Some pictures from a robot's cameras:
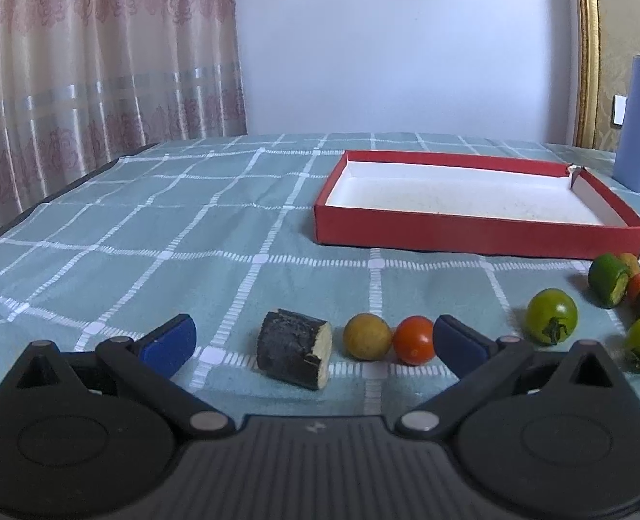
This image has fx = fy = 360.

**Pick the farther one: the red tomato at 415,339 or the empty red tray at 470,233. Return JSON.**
{"result": "empty red tray"}

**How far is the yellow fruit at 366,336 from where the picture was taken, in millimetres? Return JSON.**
{"result_mm": 180}

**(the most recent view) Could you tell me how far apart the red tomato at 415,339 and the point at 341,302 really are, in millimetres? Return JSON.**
{"result_mm": 67}

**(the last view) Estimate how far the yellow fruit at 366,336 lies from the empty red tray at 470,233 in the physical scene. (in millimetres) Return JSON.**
{"result_mm": 134}

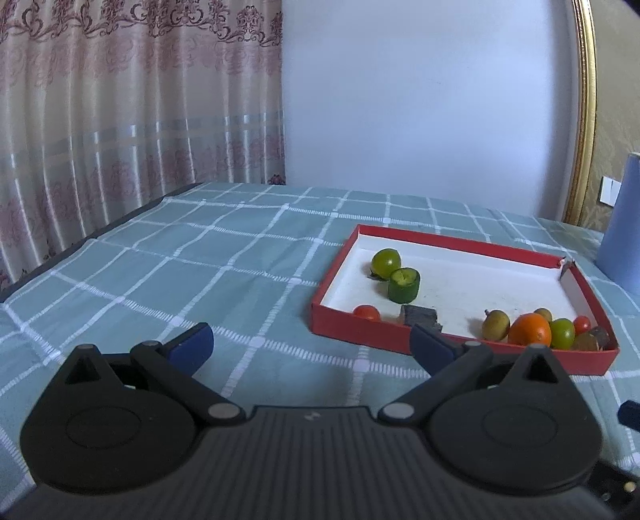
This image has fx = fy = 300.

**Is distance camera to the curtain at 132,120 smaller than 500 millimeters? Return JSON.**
{"result": false}

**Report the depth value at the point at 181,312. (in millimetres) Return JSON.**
{"result_mm": 272}

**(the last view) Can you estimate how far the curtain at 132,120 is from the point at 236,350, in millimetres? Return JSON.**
{"result_mm": 835}

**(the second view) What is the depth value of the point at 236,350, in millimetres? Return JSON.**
{"result_mm": 232}

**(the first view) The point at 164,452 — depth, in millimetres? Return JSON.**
{"result_mm": 51}

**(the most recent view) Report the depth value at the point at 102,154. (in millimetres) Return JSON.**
{"result_mm": 705}

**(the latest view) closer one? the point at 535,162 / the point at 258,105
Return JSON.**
{"result": "point at 535,162"}

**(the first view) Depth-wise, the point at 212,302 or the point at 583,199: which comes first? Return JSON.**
{"result": "point at 212,302"}

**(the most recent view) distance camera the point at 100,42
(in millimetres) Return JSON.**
{"result_mm": 539}

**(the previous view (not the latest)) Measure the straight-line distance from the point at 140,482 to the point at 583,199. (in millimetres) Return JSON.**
{"result_mm": 475}

